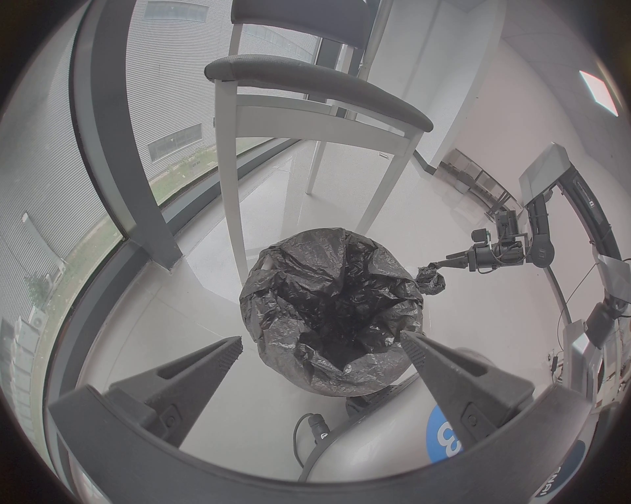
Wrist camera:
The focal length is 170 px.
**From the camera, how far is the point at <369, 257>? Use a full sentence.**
The range from the camera to the point at <369, 257> is 0.279 metres.

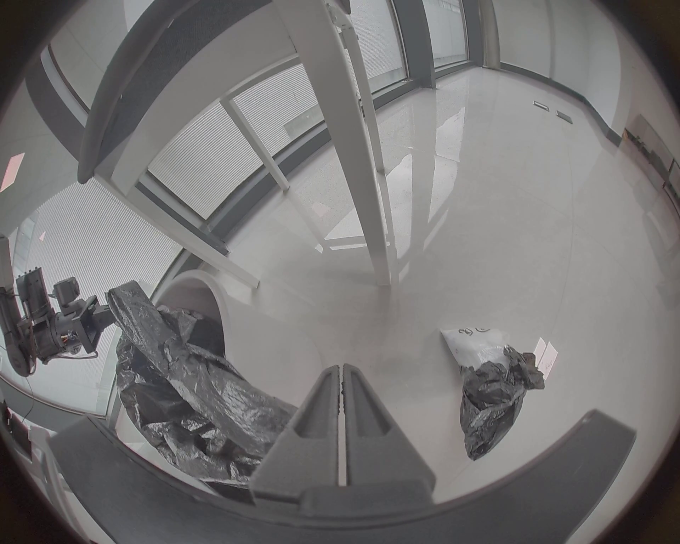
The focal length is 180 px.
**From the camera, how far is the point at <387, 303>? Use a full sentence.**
The range from the camera to the point at <387, 303> is 0.336 metres.

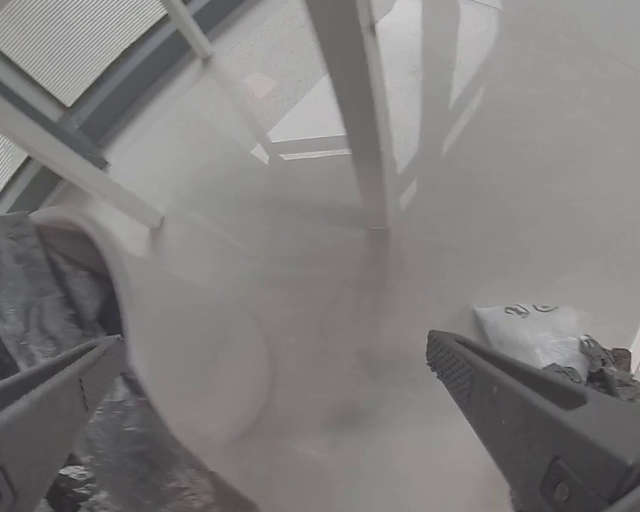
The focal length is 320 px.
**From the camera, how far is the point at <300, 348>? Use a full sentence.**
The range from the camera to the point at <300, 348> is 0.361 metres.

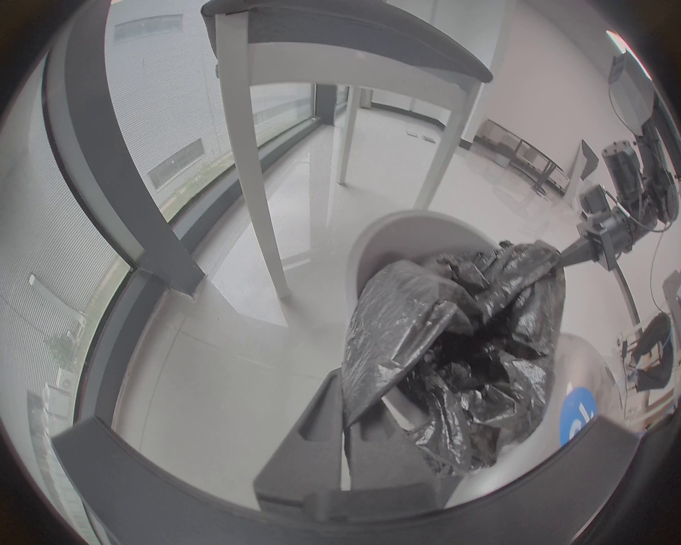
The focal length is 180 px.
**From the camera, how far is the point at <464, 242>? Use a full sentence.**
The range from the camera to the point at <464, 242> is 0.220 metres.

